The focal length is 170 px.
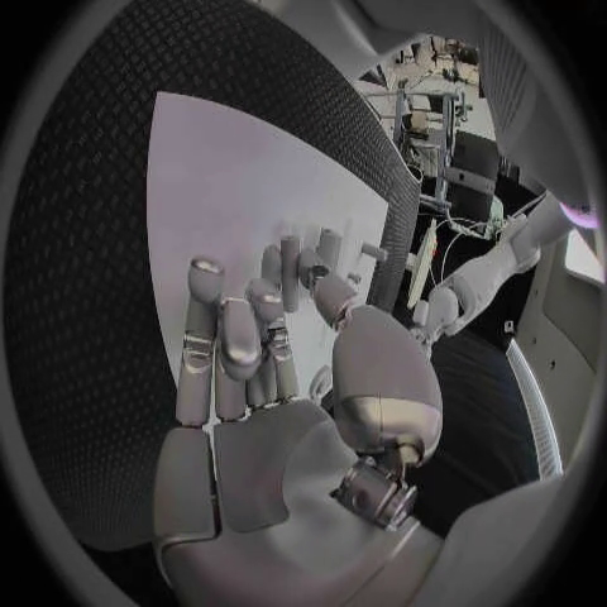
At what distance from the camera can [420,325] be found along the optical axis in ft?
1.208

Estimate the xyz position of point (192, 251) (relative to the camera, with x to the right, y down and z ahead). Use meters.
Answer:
(-0.078, -0.031, 0.110)

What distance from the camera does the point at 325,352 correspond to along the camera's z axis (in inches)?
12.54

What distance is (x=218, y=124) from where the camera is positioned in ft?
0.287

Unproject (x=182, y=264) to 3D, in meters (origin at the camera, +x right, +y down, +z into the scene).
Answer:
(-0.085, -0.022, 0.108)

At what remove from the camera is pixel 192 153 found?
0.085m

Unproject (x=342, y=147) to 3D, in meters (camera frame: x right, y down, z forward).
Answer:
(0.054, -0.155, 0.176)

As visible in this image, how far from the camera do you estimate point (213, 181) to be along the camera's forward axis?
102 millimetres

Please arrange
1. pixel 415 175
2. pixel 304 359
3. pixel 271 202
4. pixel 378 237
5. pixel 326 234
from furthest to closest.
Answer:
pixel 415 175
pixel 378 237
pixel 304 359
pixel 326 234
pixel 271 202

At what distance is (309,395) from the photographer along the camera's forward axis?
0.330 metres

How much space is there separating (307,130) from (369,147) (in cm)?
14.1

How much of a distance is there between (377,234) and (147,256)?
1.165 ft

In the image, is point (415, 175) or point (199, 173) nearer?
point (199, 173)

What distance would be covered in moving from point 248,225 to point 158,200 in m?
0.072

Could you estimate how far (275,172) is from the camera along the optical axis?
131mm

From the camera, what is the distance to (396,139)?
801 millimetres

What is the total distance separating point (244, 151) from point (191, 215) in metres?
0.056

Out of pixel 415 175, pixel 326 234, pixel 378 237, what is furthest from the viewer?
pixel 415 175

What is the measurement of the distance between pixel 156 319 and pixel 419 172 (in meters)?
0.695

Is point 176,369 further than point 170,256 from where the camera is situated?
Yes

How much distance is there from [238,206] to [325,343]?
23.9cm

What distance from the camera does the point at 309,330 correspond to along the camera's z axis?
251 mm
